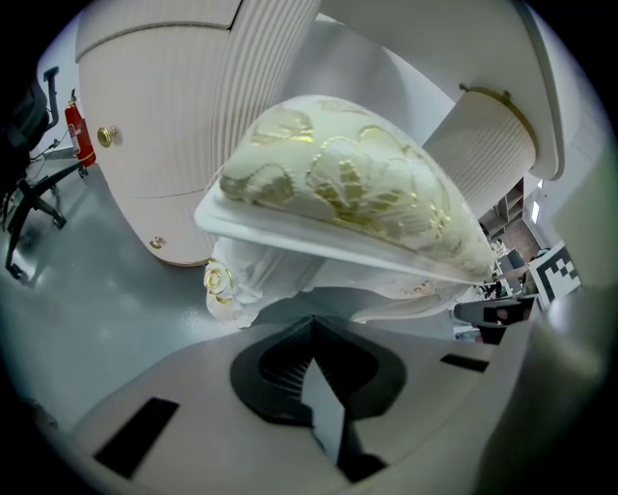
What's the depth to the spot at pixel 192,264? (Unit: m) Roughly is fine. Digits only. 0.33
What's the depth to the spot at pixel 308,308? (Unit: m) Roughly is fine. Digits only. 0.40
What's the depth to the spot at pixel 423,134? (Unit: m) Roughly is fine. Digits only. 0.31
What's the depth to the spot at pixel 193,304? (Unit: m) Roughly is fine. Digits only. 0.32
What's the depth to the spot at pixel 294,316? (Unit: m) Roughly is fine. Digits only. 0.38
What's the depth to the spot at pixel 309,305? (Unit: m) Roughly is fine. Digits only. 0.41
